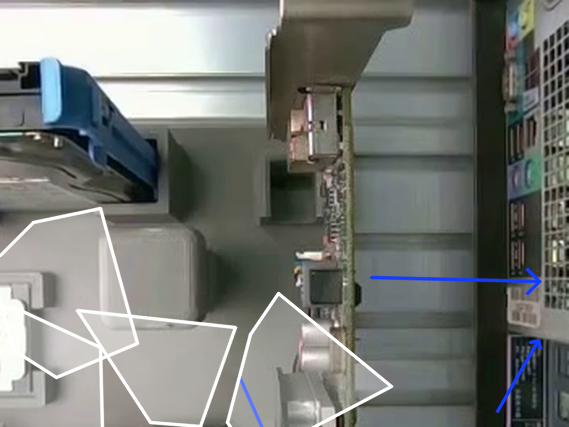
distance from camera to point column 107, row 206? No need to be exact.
28 cm
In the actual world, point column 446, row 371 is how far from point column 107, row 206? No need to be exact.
18 cm
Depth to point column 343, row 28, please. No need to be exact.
13 cm
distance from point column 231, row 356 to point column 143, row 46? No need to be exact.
16 cm
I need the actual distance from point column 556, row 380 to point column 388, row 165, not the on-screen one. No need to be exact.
13 cm
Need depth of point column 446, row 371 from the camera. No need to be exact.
32 cm
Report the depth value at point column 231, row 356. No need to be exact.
31 cm
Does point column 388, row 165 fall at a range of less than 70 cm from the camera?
yes
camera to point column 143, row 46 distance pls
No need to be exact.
33 cm
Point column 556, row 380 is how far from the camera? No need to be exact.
29 cm
